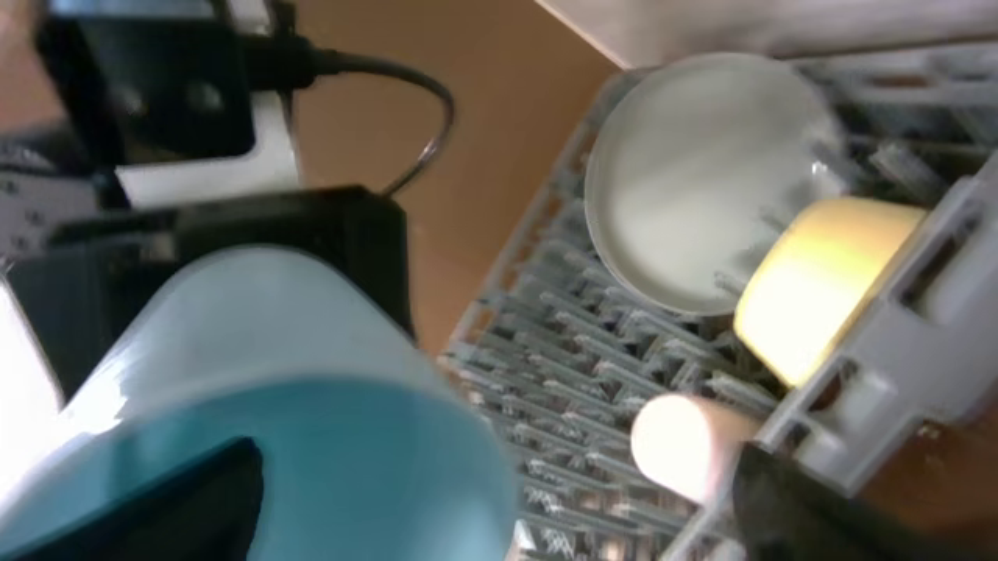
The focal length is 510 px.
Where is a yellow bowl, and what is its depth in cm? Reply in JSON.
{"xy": [813, 285], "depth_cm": 25.2}
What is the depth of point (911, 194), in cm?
29.4
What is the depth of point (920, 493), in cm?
27.8
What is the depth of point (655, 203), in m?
0.38
